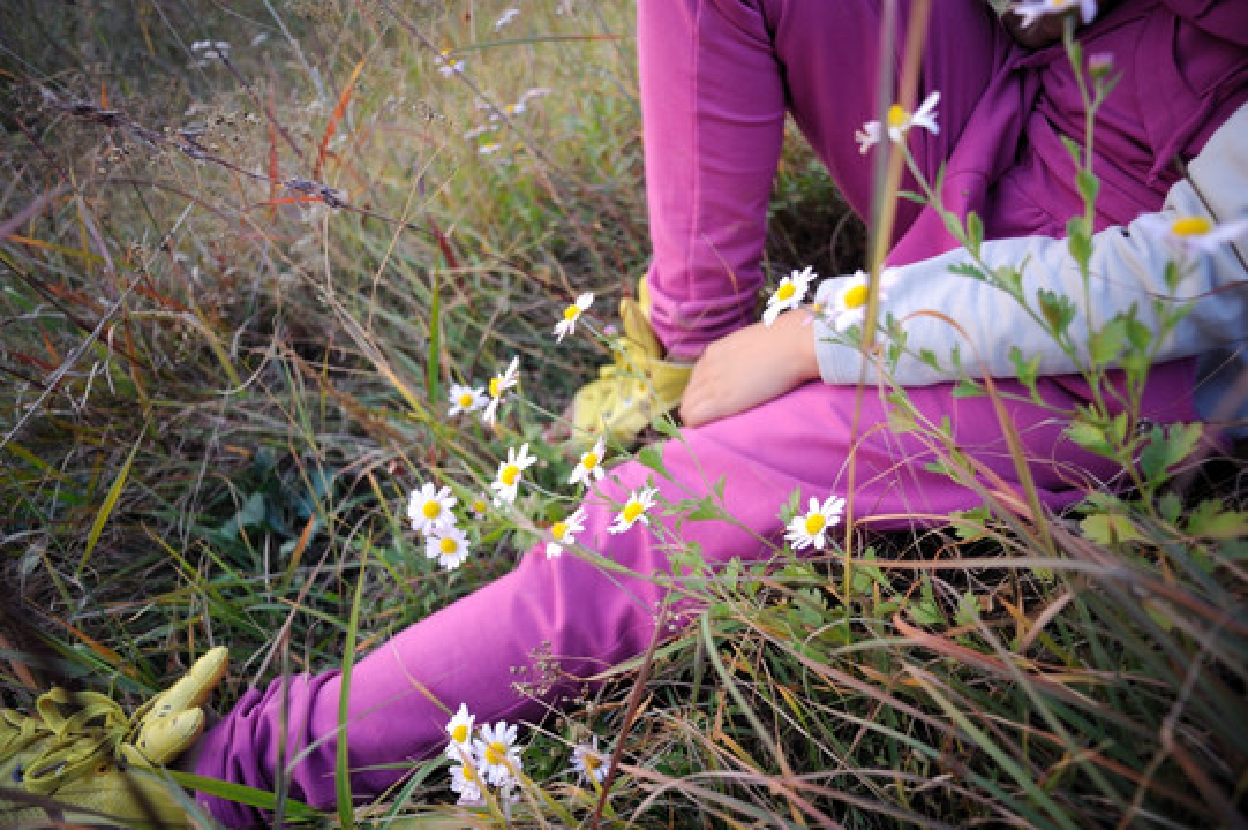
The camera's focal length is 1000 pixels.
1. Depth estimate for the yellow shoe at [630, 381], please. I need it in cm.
about 78.1 centimeters
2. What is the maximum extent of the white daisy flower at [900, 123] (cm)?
about 4.2 centimeters
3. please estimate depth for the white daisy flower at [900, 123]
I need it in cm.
about 43.4 centimeters
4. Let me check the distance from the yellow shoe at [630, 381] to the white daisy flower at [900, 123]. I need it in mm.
about 379 millimeters
